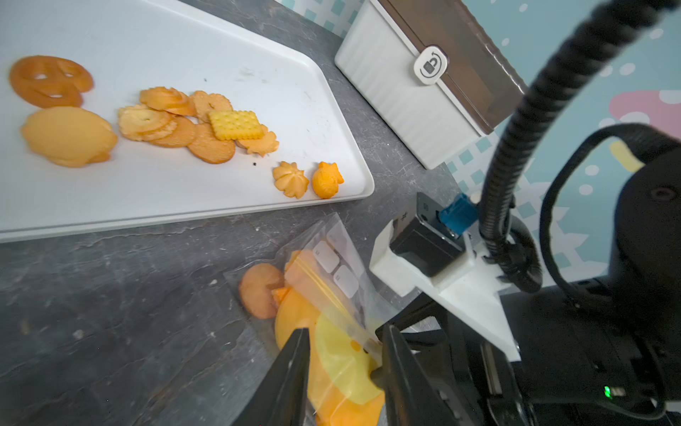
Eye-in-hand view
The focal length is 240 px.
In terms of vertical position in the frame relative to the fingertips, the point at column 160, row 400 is further down.
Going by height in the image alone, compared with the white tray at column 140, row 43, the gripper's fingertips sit lower.
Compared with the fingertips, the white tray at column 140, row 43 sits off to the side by 204mm left.
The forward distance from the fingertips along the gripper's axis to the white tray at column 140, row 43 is 220mm.
